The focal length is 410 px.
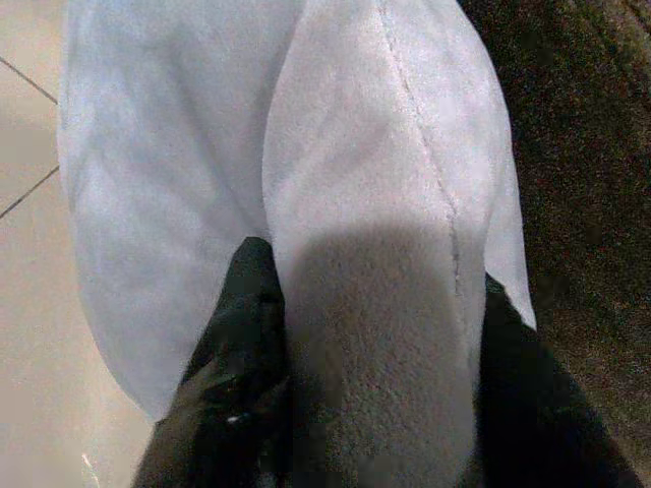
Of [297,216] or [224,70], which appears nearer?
[297,216]

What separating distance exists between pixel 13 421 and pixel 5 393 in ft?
0.083

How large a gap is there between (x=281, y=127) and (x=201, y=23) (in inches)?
1.44

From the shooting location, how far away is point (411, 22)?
7.0cm

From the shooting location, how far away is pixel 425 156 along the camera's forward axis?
0.197ft

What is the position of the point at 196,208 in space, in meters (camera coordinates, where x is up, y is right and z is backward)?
(0.009, -0.035, -0.110)

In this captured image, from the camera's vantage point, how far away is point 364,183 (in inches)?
2.41

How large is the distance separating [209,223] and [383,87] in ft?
0.214

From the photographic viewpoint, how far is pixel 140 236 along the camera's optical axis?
0.390ft

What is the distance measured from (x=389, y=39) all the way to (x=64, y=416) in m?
0.428

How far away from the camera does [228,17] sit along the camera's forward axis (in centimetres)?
8.4

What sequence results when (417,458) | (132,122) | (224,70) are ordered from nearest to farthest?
(417,458) → (224,70) → (132,122)

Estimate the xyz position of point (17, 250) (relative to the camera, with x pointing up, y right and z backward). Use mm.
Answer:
(-9, -303, -399)

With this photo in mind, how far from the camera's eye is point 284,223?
69 mm

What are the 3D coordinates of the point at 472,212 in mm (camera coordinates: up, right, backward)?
(4, 23, -64)

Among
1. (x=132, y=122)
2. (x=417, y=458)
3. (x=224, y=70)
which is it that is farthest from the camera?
(x=132, y=122)

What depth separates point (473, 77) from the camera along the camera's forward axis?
0.268ft

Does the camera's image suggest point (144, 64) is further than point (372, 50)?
Yes

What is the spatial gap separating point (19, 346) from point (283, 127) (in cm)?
42.6

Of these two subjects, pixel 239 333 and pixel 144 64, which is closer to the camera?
pixel 239 333

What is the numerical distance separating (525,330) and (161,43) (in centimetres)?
10.1

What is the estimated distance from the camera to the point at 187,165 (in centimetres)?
10.8

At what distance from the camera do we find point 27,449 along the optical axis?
352 millimetres
